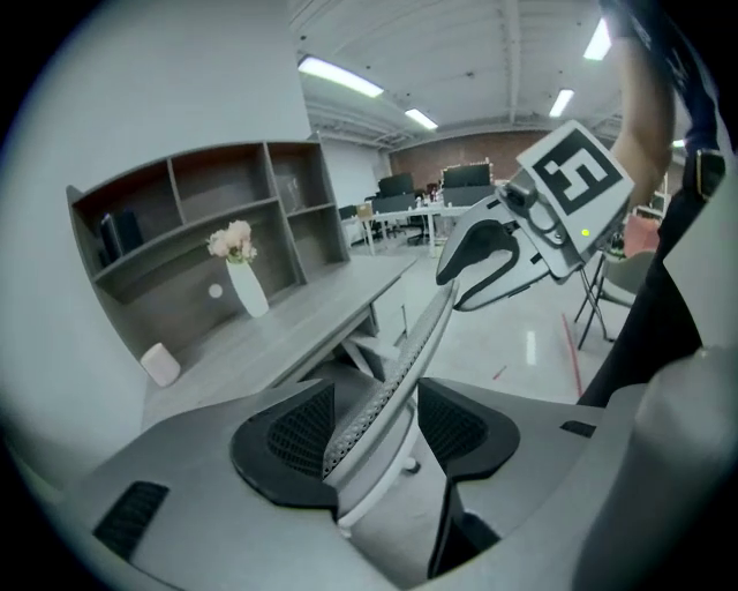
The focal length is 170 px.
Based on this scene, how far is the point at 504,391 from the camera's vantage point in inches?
28.27

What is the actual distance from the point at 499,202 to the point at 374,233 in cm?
430.7

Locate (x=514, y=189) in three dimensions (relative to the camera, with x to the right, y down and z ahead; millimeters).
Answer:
(113, -83, 102)

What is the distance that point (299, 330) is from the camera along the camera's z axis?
39.9 centimetres

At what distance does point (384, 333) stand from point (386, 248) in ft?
10.111

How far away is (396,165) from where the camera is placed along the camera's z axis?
4.481 metres

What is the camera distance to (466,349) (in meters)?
1.019

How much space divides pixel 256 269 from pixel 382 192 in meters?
2.633

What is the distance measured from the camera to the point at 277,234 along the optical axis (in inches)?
23.61

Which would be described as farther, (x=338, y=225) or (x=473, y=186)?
(x=473, y=186)

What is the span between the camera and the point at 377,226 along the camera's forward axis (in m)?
3.942

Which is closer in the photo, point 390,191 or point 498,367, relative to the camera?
point 498,367

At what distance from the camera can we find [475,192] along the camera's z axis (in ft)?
5.746

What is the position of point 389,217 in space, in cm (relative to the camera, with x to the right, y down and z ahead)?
(27.3, -124.0, 263.4)

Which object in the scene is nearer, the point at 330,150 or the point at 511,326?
the point at 511,326

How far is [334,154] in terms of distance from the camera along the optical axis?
328.1 cm

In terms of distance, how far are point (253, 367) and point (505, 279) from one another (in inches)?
17.30

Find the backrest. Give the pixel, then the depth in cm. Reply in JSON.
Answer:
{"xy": [398, 369], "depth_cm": 9.0}
